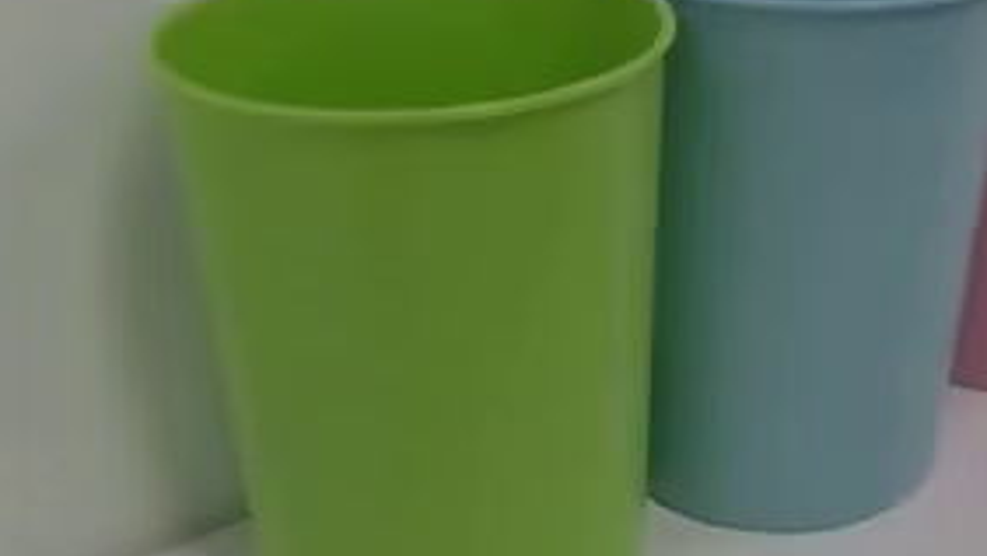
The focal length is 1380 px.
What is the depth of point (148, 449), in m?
0.55
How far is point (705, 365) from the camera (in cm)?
53.9
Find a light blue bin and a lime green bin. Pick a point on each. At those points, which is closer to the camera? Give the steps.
Light blue bin: at (803, 225), depth ≈ 49.5 cm
Lime green bin: at (442, 347), depth ≈ 41.6 cm
Comparison: 41.6 < 49.5
Closer to the camera: lime green bin
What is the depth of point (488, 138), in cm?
37.9
